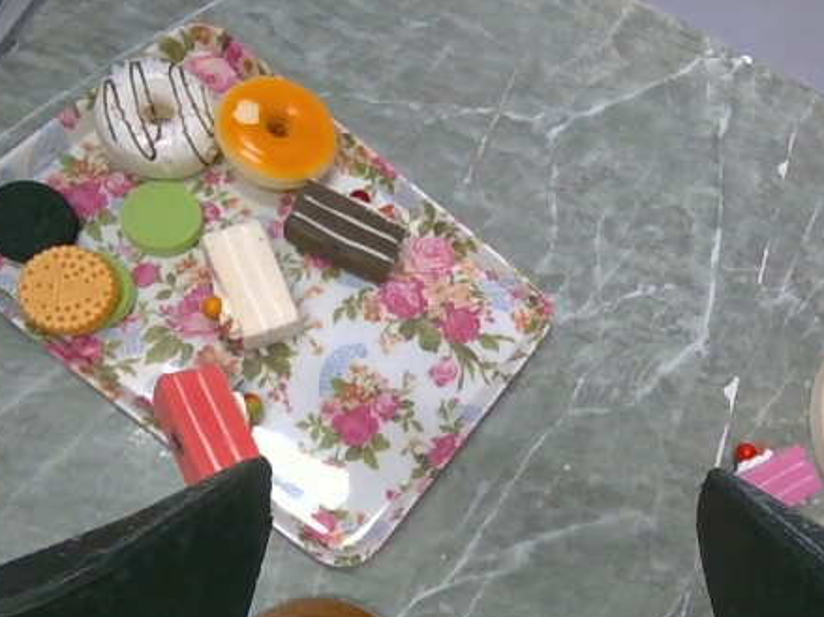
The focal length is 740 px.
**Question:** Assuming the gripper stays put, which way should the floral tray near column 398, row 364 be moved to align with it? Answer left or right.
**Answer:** Right

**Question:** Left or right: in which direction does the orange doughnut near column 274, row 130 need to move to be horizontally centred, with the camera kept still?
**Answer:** Right

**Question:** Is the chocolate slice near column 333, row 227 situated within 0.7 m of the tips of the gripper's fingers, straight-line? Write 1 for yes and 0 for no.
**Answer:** 1

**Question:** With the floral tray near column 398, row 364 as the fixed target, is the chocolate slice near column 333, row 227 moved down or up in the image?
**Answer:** Down

